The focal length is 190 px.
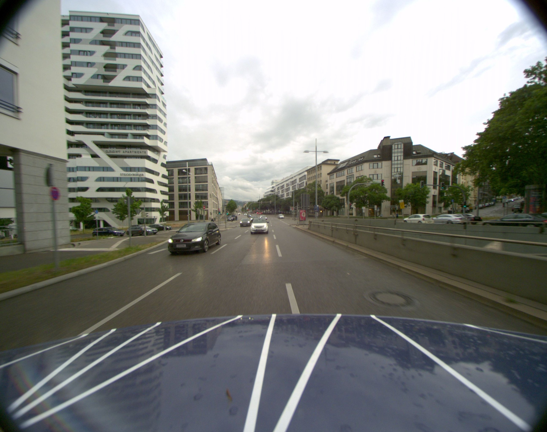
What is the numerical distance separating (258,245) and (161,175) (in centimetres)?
6980

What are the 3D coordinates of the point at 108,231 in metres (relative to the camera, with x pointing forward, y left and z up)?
(29.26, 25.36, -2.00)

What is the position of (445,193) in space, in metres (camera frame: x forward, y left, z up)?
(60.47, -53.69, 7.62)

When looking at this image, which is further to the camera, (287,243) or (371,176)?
(371,176)

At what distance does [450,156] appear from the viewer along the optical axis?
77.0 meters

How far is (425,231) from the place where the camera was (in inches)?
620

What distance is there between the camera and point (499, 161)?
72.9 ft

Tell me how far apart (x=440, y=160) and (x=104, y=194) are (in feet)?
336

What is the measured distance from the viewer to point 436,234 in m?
14.7

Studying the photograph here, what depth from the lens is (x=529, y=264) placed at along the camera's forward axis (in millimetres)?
9587

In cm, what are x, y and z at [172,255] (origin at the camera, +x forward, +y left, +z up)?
(879, 469, -171)

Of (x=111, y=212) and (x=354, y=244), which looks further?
(x=111, y=212)

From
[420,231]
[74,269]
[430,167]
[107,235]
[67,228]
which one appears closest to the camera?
[74,269]

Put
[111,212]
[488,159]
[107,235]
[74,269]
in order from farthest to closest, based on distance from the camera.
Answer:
1. [111,212]
2. [107,235]
3. [488,159]
4. [74,269]

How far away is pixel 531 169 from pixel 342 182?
1961 inches

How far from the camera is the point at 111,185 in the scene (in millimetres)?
57419

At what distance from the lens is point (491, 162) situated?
73.5 feet

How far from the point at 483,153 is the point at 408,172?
40.9m

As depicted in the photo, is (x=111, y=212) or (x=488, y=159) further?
(x=111, y=212)

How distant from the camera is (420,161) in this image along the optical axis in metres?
59.6

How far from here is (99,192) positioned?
57210mm

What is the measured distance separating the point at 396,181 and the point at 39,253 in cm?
7699

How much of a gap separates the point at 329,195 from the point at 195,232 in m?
69.5
